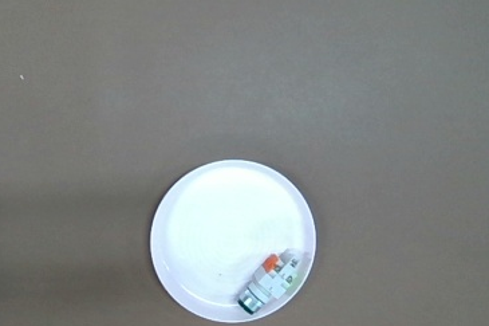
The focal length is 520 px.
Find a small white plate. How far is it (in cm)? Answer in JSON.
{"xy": [235, 211], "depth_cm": 58.7}
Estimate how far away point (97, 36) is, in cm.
56.9
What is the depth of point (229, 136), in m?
0.581
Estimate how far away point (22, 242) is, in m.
0.598
